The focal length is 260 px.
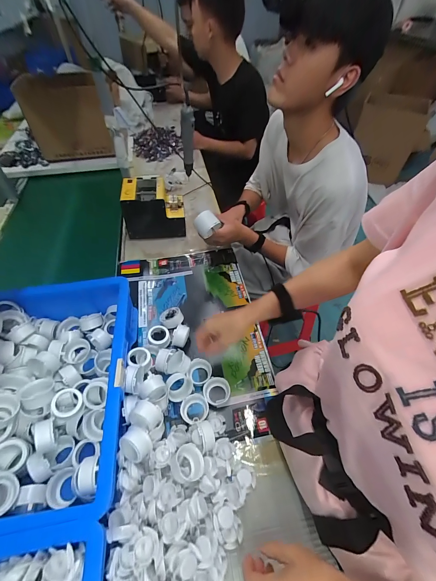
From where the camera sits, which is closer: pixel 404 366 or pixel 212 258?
pixel 404 366

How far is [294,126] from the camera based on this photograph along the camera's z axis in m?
0.60

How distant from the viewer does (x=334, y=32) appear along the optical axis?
1.530 ft

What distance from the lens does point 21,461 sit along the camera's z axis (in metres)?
0.42

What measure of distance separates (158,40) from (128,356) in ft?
5.23

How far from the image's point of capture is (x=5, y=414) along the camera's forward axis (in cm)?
43.4

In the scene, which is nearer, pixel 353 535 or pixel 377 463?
pixel 377 463

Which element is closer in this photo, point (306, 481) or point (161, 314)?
point (306, 481)

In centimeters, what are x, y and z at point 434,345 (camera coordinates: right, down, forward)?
(14.1, 3.6, 17.0)

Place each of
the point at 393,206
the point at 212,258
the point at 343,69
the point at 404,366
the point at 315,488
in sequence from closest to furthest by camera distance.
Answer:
1. the point at 404,366
2. the point at 393,206
3. the point at 315,488
4. the point at 343,69
5. the point at 212,258

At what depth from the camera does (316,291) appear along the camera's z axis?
0.43m

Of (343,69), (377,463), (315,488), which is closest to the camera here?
(377,463)

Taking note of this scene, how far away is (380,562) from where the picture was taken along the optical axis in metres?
0.28

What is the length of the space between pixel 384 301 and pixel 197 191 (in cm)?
90.9

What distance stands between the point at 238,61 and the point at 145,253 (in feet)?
3.42

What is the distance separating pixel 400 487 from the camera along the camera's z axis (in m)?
0.18

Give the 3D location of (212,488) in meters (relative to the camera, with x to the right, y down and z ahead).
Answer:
(-0.010, 0.321, 0.421)

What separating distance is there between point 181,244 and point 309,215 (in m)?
0.39

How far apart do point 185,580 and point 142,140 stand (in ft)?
4.54

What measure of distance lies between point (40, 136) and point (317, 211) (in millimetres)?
1088

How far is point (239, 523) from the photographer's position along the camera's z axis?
412mm

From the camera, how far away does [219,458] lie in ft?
1.50

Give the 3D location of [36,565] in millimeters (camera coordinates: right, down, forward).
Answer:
(-211, 321, 304)
